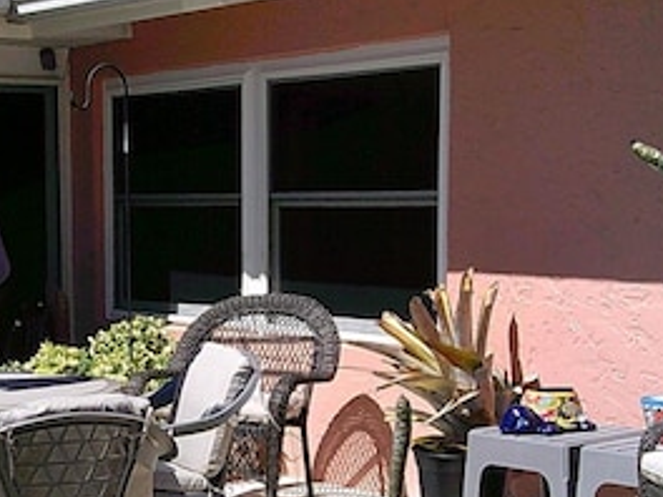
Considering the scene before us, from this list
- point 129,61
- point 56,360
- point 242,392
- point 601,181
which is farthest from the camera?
point 129,61

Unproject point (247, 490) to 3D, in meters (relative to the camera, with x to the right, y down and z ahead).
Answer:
(-0.45, 1.29, 7.84)

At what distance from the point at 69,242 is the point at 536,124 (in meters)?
4.00

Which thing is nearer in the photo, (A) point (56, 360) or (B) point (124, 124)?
(A) point (56, 360)

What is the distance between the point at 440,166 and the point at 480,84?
49 centimetres

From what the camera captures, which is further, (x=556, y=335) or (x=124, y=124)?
(x=124, y=124)

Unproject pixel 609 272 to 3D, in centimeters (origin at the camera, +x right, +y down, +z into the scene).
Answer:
(124, 11, 683)

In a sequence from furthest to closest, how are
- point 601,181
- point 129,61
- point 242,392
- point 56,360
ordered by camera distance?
point 129,61 > point 56,360 > point 601,181 > point 242,392

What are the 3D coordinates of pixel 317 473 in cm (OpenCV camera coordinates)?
(-7, 124, 814)

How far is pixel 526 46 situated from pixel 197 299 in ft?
9.57

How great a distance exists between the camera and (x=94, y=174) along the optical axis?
9.84 m

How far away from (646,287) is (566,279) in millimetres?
439

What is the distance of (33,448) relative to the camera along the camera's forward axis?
4.42 m

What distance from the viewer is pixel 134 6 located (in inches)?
330

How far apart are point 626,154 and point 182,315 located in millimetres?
3362

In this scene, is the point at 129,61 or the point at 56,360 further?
the point at 129,61

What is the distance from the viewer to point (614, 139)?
680 cm

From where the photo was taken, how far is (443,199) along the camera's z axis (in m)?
7.58

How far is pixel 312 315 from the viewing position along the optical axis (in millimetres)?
7701

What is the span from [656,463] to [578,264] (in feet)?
5.07

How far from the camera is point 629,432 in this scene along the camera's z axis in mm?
6362

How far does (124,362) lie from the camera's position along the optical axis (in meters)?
8.22

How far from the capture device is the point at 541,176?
708cm
